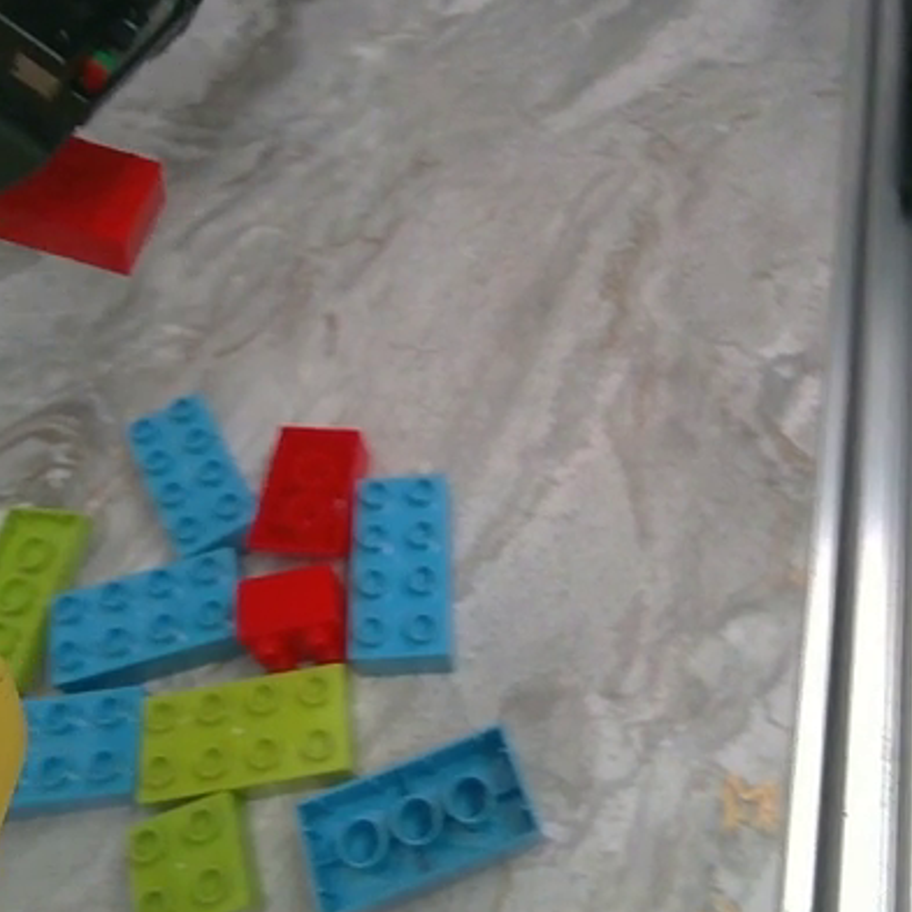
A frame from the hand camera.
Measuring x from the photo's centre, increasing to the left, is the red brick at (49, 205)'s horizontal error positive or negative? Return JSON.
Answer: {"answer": "positive"}
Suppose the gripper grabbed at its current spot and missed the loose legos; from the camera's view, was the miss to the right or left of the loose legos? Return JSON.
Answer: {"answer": "right"}
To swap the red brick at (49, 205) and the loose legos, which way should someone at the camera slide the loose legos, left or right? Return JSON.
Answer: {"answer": "left"}
